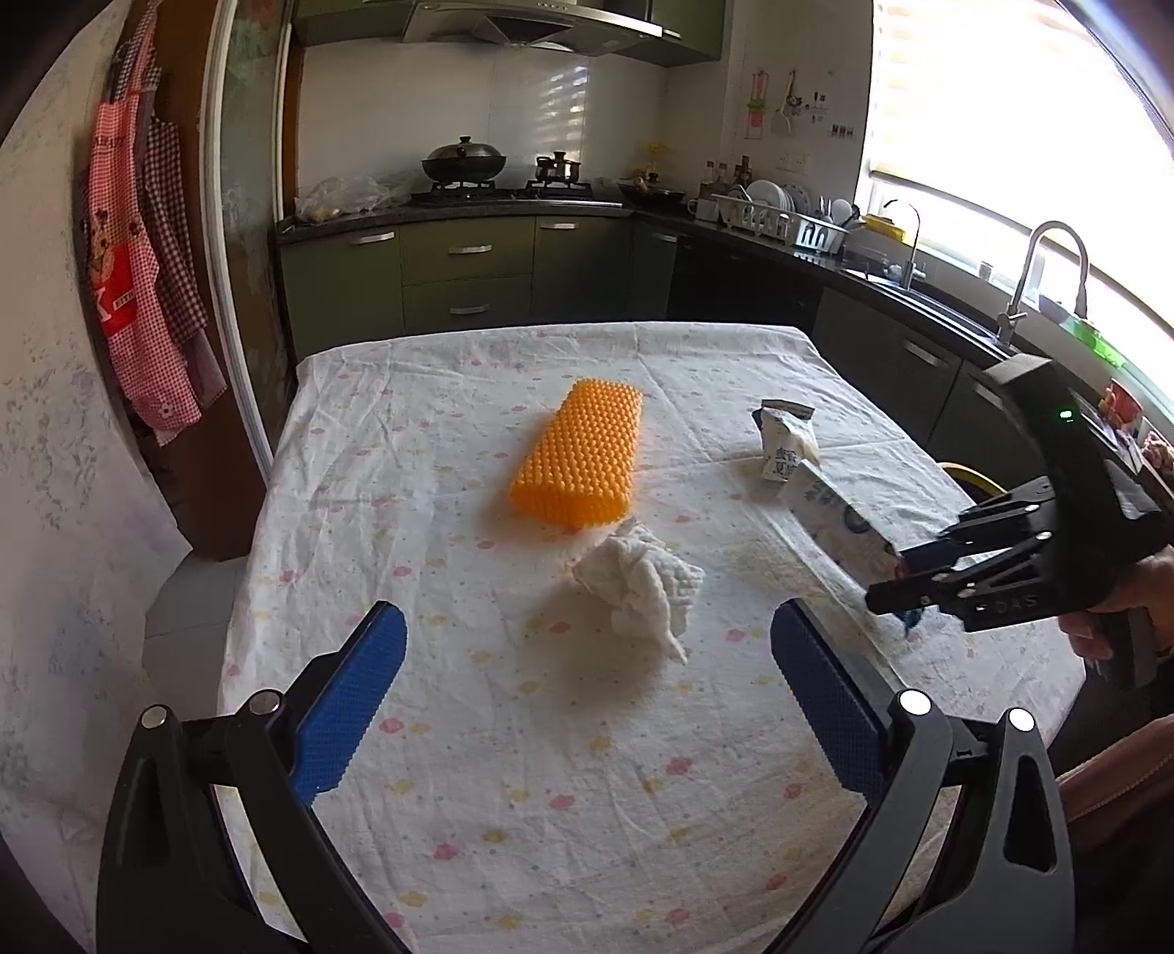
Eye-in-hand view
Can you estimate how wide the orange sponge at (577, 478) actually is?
Around 62 mm, I'd say.
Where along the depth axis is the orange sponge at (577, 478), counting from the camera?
251 mm from the camera.
